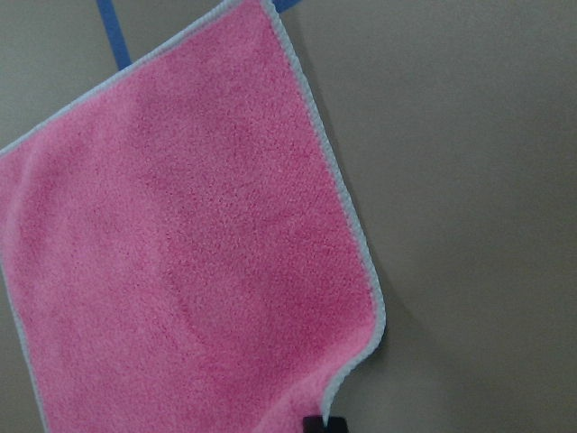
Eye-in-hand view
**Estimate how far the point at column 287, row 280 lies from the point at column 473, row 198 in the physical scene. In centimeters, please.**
About 9 cm.

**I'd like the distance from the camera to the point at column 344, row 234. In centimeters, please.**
Close to 20 cm.

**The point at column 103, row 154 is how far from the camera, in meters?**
About 0.25 m from the camera.

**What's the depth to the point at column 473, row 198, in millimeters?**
178 mm or so.

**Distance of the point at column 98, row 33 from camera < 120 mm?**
No.

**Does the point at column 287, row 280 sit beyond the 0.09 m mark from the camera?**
Yes.

